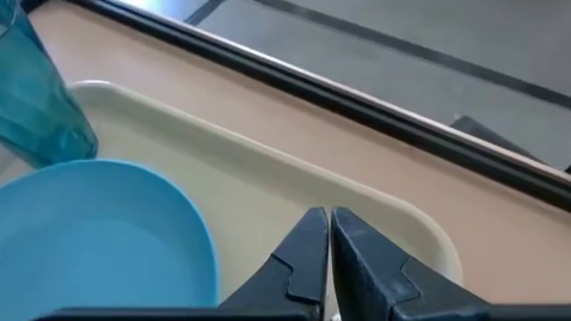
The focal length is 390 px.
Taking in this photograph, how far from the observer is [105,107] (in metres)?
0.46

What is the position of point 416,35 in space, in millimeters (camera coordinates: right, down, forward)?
(639, -612, 1886)

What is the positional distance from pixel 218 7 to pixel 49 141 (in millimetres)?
1912

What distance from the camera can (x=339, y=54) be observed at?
6.046 ft

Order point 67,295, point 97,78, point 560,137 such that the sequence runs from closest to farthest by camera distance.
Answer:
point 67,295, point 97,78, point 560,137

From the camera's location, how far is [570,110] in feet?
5.12

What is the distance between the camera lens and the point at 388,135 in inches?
16.31

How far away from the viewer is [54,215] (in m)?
0.37

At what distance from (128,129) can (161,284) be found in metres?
0.20

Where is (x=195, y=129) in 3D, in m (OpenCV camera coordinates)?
(-0.096, -0.033, 0.421)

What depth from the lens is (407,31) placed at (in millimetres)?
1908

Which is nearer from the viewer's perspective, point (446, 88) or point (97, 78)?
point (97, 78)

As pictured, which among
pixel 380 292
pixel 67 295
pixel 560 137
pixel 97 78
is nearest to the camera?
pixel 380 292

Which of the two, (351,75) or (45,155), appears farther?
(351,75)

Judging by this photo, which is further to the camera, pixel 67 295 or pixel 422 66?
pixel 422 66

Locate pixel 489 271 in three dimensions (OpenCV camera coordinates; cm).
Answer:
(17.7, 9.7, 33.0)

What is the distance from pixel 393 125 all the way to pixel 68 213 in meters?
0.33

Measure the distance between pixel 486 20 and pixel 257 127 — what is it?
1927 mm

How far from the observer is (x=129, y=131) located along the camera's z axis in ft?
1.47

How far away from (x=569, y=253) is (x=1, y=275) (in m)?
0.52

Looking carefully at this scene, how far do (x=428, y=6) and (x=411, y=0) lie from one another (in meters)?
0.10

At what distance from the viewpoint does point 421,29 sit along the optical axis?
191.3 centimetres

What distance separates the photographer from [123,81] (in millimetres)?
514
